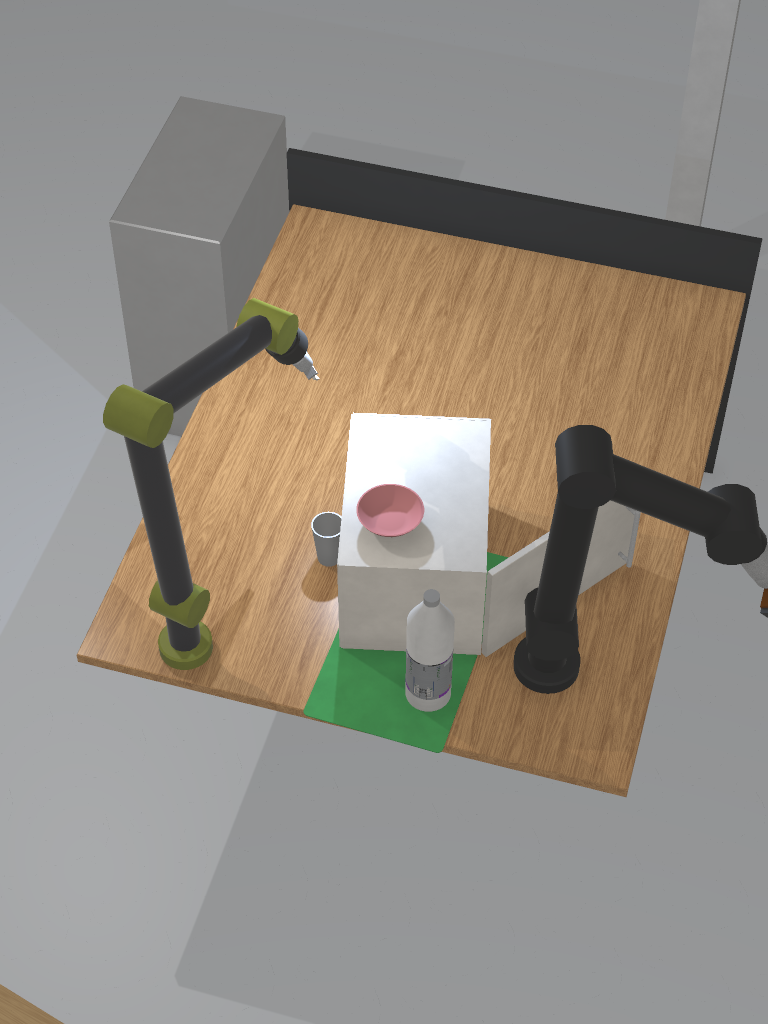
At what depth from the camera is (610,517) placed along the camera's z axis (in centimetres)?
361.8

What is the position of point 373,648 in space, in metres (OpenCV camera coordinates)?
(-0.021, 0.268, 3.663)

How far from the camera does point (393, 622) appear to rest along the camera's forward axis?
3592mm

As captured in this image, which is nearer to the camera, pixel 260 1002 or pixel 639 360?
pixel 260 1002

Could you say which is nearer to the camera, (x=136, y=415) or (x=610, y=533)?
(x=136, y=415)

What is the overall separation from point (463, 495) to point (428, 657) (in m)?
0.337

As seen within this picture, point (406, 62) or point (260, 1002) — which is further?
point (406, 62)

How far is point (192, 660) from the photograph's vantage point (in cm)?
361.4

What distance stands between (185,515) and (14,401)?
124.9cm

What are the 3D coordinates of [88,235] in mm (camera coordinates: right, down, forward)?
(-851, -796, 5369)

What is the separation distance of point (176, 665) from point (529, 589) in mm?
700

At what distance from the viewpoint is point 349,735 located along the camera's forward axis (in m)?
4.293

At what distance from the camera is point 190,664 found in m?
3.621

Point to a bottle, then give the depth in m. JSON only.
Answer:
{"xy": [429, 653], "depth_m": 3.426}

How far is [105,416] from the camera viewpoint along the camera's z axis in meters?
3.073

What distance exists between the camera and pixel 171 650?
3624 mm

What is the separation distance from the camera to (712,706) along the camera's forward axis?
4346 millimetres

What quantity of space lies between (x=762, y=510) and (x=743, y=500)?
4.847 feet
